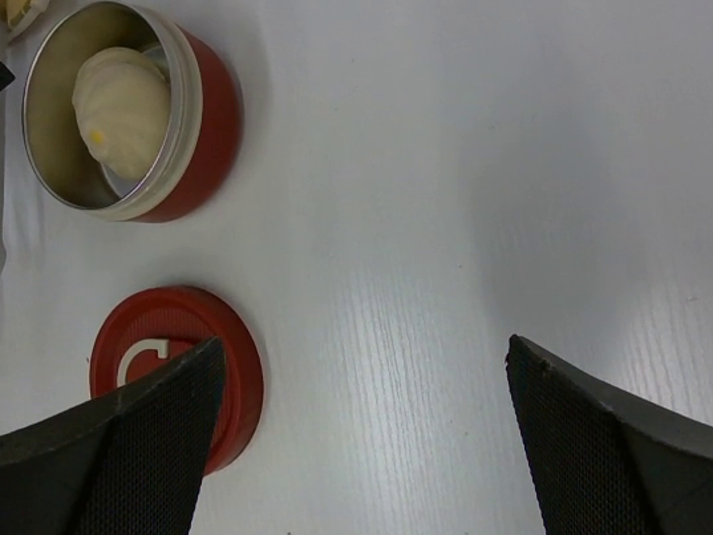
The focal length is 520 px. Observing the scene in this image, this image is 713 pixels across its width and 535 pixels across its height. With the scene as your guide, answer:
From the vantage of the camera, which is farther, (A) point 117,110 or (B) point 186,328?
(B) point 186,328

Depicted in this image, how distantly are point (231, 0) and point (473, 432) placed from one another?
275 mm

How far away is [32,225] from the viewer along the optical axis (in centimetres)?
37.2

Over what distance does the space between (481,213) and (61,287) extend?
0.951 feet

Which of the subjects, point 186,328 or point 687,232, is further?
point 186,328

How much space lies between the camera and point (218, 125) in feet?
0.91

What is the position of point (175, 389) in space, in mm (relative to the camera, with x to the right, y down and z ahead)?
(-39, 26, 112)

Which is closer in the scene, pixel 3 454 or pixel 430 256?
pixel 3 454

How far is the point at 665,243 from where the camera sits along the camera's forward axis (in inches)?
8.52

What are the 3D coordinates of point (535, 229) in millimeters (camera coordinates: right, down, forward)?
(83, -18, 238)

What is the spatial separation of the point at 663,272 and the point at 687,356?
36mm

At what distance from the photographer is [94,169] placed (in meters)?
0.32

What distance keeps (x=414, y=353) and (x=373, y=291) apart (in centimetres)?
3.8

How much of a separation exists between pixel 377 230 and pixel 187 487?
0.17m

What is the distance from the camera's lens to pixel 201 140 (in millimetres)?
268

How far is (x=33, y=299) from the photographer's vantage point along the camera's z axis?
0.37 m

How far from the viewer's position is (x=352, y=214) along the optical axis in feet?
0.90

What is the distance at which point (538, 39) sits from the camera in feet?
0.78

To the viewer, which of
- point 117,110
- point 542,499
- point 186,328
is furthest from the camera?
point 186,328

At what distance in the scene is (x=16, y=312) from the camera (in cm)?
38.0

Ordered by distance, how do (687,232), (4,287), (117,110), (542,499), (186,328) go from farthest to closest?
1. (4,287)
2. (186,328)
3. (117,110)
4. (687,232)
5. (542,499)

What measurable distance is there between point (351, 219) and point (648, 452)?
21.4cm

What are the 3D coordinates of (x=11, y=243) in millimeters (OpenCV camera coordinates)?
(-252, -17, 382)
